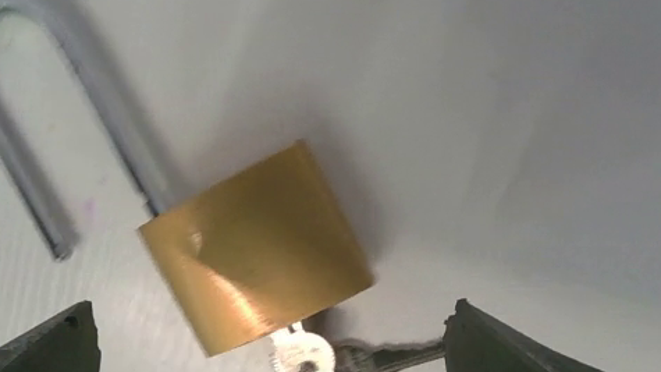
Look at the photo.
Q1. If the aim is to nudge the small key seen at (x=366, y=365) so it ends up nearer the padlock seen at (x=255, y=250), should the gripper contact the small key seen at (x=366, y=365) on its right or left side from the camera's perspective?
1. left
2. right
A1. 2.

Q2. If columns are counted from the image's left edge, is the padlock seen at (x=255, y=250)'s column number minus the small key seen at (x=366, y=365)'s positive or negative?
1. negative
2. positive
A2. 1.

